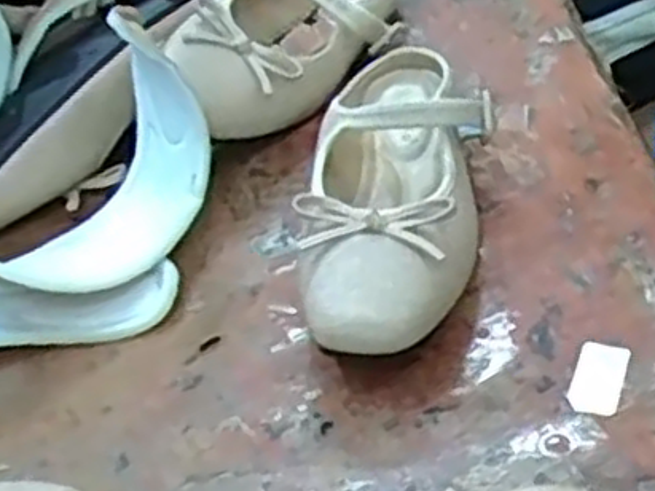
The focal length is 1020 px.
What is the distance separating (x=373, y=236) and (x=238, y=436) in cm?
10.6

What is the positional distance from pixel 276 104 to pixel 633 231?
0.21 metres

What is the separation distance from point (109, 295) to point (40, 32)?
0.680ft

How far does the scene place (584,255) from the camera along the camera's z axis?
0.50 meters

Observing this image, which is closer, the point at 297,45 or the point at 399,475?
the point at 399,475

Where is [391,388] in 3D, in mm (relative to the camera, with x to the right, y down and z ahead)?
(28, 63, 453)

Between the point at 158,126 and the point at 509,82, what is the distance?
0.730ft

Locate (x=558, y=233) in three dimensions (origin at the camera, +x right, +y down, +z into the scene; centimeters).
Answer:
(11.7, -0.6, 51.4)

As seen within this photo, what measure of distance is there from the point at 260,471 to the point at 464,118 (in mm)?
205

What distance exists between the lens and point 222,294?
0.52 m

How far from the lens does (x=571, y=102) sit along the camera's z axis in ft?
1.97

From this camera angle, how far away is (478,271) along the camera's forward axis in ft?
1.62

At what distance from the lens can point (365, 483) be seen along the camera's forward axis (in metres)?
0.41

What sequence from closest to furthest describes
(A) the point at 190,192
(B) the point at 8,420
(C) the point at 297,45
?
(B) the point at 8,420 < (A) the point at 190,192 < (C) the point at 297,45

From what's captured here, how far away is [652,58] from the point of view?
909 millimetres

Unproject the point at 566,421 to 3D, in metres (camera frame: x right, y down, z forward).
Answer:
(0.099, 0.073, 0.421)

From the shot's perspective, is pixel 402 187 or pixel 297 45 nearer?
pixel 402 187

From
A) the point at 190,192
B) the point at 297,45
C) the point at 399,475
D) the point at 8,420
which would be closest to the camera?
the point at 399,475

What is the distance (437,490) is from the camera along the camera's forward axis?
0.41 meters

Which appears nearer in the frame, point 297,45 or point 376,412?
point 376,412

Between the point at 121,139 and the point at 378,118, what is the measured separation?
16.5cm

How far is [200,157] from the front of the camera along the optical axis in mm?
541

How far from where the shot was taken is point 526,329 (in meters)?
0.47
